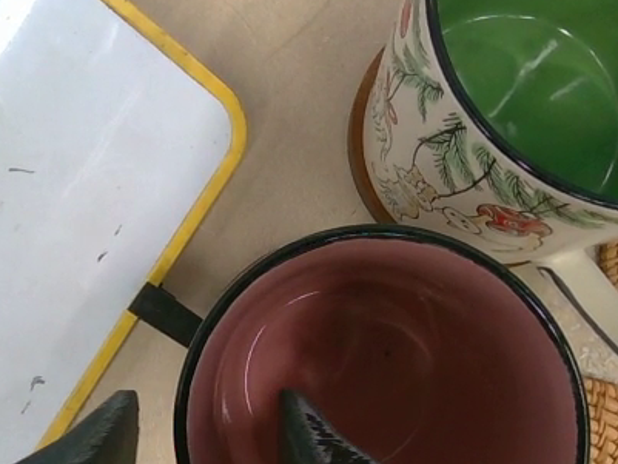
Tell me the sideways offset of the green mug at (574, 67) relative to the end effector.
13.8 cm right.
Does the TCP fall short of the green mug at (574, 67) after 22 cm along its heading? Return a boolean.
False
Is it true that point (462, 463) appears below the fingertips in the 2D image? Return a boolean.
True.
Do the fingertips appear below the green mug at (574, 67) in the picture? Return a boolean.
True.
